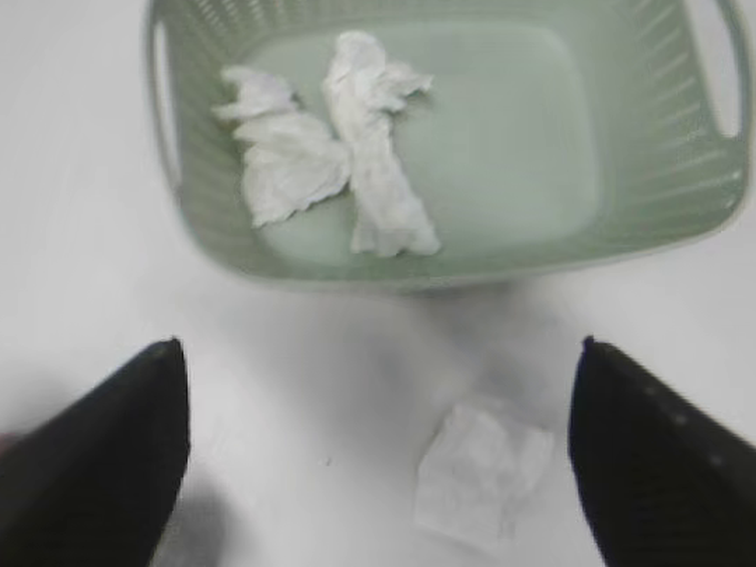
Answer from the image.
The arm's lateral step to align the jaws with the basket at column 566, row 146 is 103 mm right.
From the fingertips, the distance to the paper at column 367, row 87 comes to 249 mm.
Along the tool axis, the basket sits beyond the tool tip by 248 mm.
